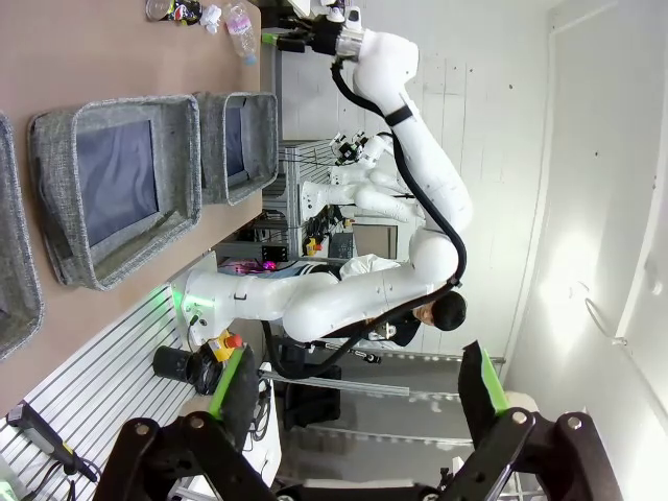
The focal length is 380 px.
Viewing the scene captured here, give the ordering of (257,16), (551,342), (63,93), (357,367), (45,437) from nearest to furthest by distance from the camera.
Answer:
(63,93) → (45,437) → (257,16) → (551,342) → (357,367)

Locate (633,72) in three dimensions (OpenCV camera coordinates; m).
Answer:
(1.725, -1.069, 1.515)

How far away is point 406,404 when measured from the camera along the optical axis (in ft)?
11.443

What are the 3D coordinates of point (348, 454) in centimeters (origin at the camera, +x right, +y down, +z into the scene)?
(10.1, 171.2, 296.9)

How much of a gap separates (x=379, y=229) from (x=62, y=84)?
2.374 metres

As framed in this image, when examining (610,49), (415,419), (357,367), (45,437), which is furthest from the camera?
(357,367)

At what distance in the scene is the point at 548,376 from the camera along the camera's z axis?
270.1cm

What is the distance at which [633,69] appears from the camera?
150.3 centimetres

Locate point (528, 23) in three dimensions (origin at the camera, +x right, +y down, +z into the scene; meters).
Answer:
(1.695, -2.053, 2.587)

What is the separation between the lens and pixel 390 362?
4.038m

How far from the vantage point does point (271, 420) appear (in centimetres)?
137.6

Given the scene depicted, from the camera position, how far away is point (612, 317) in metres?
1.856

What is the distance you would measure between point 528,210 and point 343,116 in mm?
1891

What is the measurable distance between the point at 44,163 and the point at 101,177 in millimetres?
140

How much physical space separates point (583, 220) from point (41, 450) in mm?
2995

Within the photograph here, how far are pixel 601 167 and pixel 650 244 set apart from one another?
74.2 cm

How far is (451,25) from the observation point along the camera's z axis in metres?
2.756

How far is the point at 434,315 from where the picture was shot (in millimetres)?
1844

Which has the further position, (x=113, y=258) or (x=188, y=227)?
(x=188, y=227)

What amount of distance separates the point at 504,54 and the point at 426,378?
3.275 m

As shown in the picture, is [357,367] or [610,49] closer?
[610,49]

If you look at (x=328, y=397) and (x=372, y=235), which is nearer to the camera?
(x=372, y=235)

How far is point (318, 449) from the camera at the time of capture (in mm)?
3032
